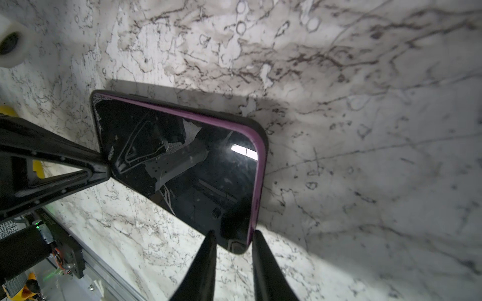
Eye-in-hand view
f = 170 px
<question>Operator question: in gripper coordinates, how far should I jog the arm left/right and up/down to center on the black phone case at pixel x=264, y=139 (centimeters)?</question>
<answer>right: 1.7 centimeters and up: 5.1 centimeters</answer>
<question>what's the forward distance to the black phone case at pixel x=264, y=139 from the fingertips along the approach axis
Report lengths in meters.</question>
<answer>0.016 meters</answer>
